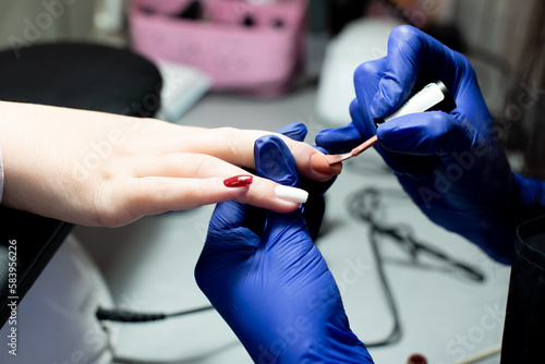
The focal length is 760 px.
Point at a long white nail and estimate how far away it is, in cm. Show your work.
Location: (291, 194)
Edge pixels: (275, 190), (307, 197)
Apparent span = sqrt((307 - 275)^2 + (197 - 190)^2) = 33 px
True span ≈ 1.5 cm
Depth = focal length * true span / apparent span = 760 * 1.5 / 33 = 34.5 cm
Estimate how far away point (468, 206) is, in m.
0.41
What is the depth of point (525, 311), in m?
0.32
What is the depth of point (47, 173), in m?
0.36
